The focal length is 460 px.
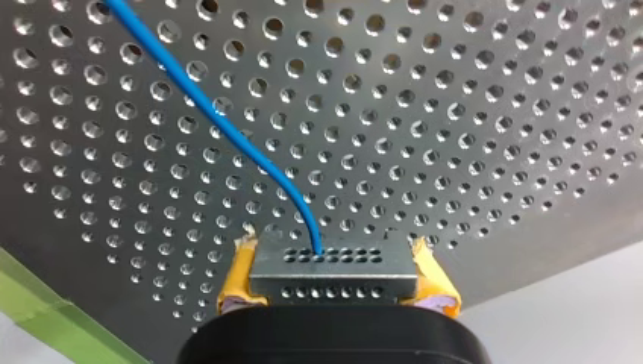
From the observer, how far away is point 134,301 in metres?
0.294

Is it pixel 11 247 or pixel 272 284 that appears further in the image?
pixel 11 247

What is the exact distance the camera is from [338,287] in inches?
4.35

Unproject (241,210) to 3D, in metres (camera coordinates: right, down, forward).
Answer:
(-0.046, 0.009, 0.259)

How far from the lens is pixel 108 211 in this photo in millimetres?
251

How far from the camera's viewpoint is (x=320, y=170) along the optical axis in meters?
0.247

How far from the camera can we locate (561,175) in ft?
0.871

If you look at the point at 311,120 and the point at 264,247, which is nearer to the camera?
the point at 264,247

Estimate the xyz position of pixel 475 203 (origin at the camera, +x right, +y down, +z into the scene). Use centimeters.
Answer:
(9.0, 0.5, 27.2)

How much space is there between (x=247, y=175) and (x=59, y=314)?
6.45 inches

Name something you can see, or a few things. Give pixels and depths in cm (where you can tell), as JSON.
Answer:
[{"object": "perforated table", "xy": [493, 114], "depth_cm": 23.7}, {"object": "blue cable", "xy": [228, 129]}, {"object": "grey connector", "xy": [334, 269], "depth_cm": 11.2}]

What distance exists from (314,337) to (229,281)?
0.142 ft

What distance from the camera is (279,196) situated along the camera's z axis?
0.256 m

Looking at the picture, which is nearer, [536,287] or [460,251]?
[460,251]

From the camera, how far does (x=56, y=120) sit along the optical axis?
0.716 ft

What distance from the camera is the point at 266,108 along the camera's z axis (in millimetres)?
223

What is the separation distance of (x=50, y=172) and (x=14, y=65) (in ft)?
0.183

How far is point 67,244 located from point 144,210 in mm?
52
